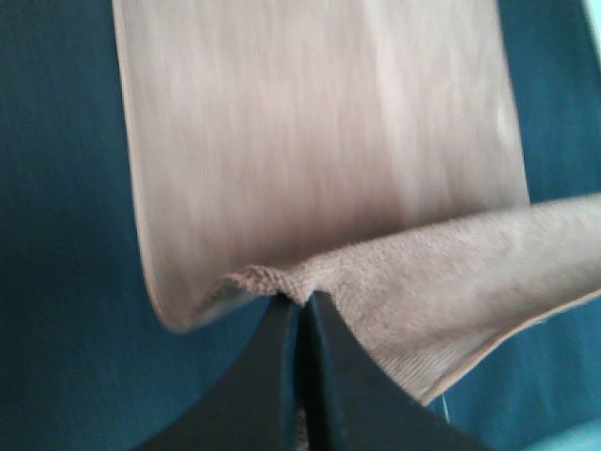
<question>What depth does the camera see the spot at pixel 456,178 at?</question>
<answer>Roughly 352 mm from the viewpoint.</answer>
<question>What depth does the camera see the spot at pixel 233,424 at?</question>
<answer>Roughly 65 mm from the viewpoint.</answer>
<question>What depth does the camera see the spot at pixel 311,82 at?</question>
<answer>Roughly 286 mm from the viewpoint.</answer>
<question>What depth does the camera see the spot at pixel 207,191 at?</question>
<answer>Roughly 240 mm from the viewpoint.</answer>
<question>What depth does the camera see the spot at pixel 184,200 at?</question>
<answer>Roughly 232 mm from the viewpoint.</answer>
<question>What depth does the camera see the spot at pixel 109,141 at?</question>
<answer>Roughly 214 mm from the viewpoint.</answer>
